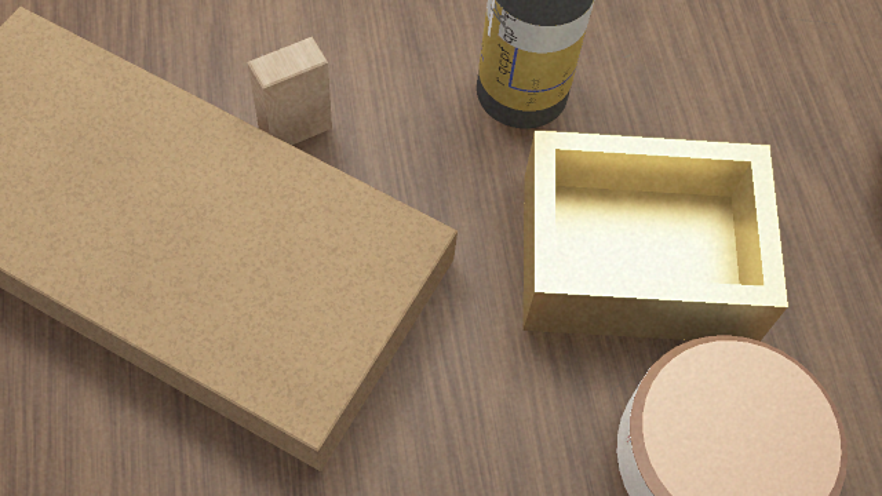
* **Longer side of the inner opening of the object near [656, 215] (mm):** 85 mm
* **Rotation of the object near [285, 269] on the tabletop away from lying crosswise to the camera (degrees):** 29 degrees
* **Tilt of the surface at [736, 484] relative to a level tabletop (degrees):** 0 degrees
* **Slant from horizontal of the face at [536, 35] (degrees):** 90 degrees
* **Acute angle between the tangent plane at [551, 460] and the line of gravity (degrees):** 90 degrees
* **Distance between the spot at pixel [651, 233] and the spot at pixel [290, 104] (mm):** 171 mm
